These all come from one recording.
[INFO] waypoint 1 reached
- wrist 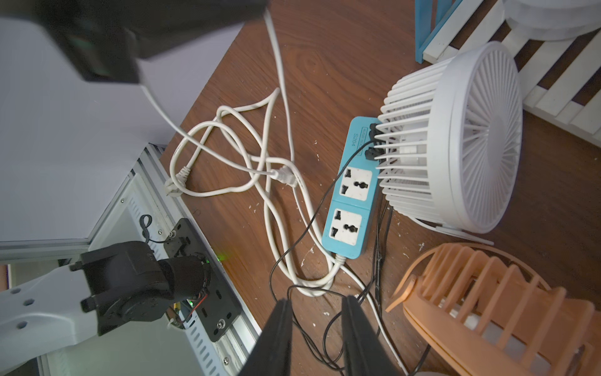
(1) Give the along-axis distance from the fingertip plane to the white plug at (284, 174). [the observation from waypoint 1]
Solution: Approx. 9 in.
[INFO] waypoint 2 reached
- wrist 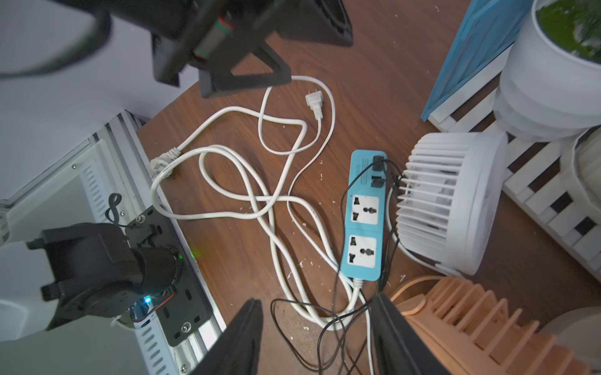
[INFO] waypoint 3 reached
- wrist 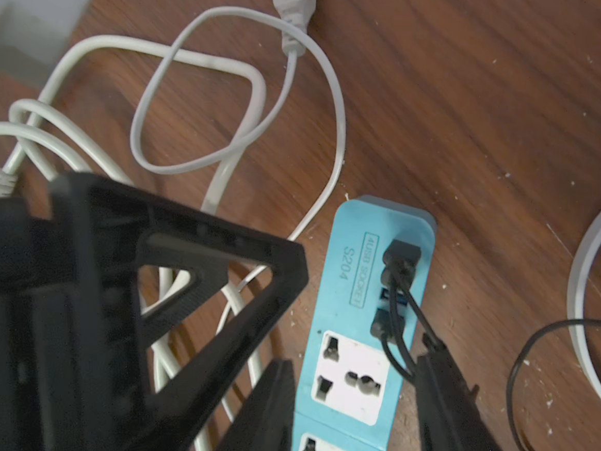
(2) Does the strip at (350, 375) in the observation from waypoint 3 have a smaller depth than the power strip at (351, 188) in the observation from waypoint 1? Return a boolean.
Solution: True
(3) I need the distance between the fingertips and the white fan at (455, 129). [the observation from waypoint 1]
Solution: Approx. 5 in.
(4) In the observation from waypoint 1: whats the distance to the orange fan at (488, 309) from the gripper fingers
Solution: Approx. 4 in.
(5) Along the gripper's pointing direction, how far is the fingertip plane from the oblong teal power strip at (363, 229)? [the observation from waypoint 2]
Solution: Approx. 6 in.
